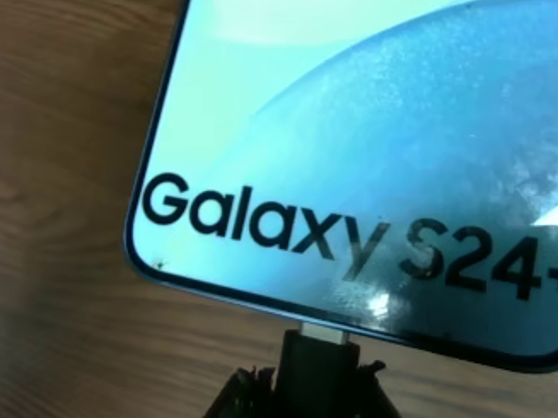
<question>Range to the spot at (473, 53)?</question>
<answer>That's 8.3 centimeters.</answer>
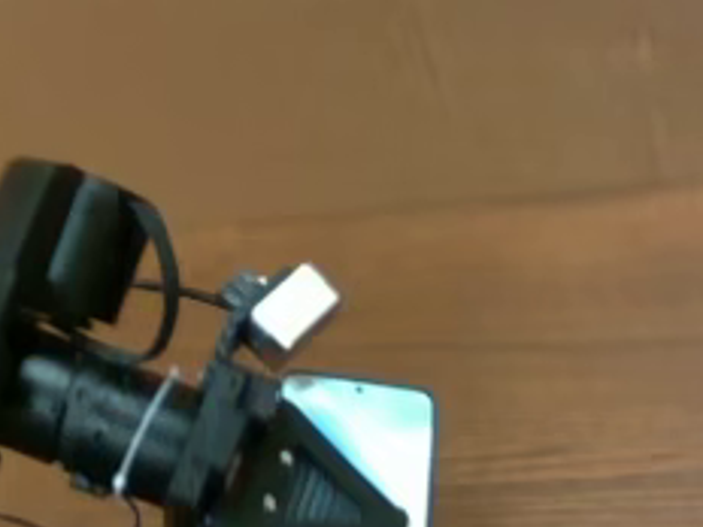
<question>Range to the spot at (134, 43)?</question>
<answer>That's 84.8 centimeters.</answer>
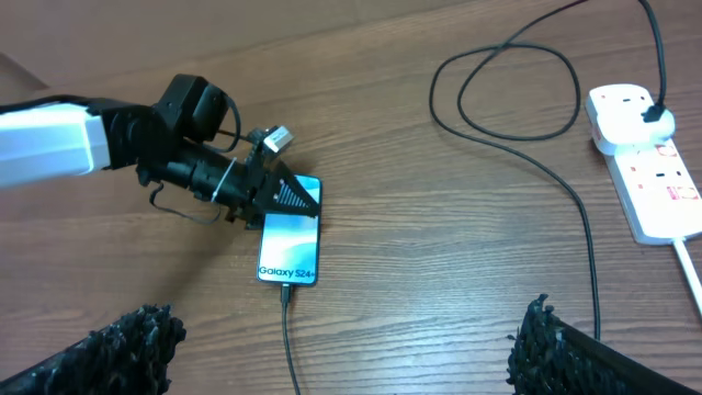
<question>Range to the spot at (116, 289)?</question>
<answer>That's 54.6 centimeters.</answer>
